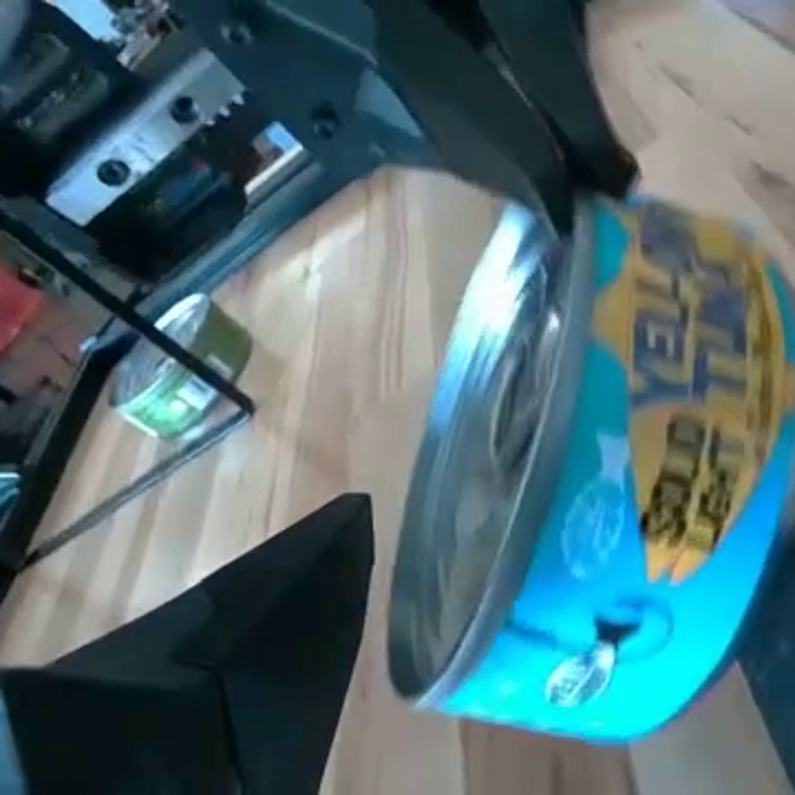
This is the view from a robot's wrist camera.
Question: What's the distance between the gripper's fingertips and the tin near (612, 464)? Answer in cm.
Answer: 3.3

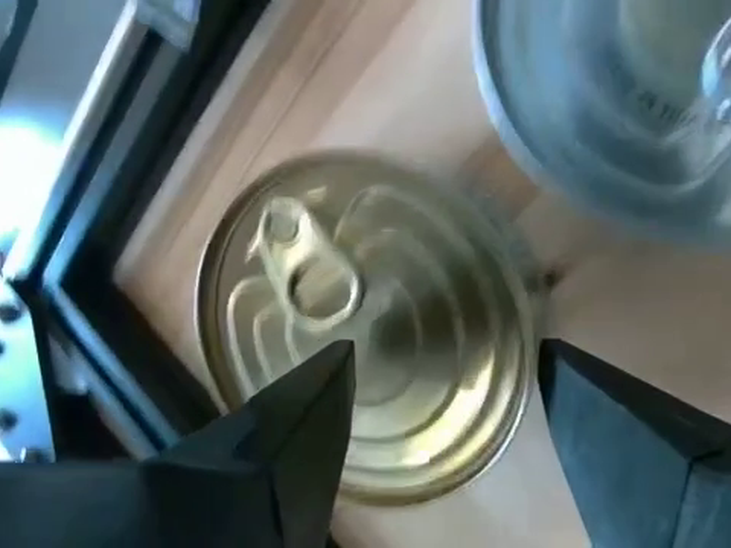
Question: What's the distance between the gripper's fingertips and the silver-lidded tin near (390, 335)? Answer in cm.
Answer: 1.6

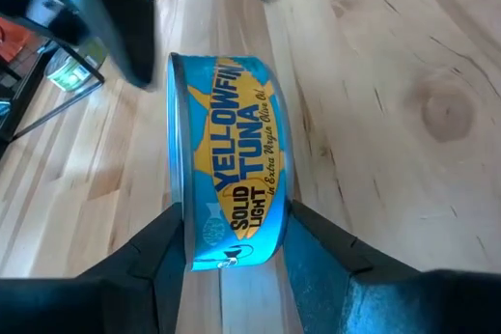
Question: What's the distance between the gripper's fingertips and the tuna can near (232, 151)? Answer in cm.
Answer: 3.0

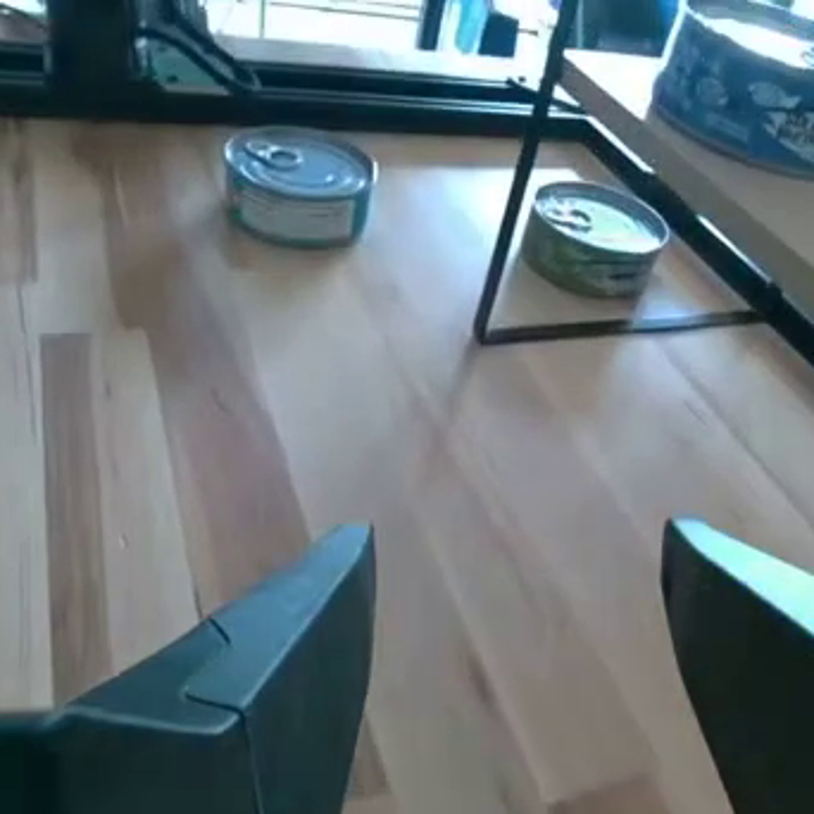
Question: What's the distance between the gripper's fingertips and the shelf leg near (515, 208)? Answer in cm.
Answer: 28.3

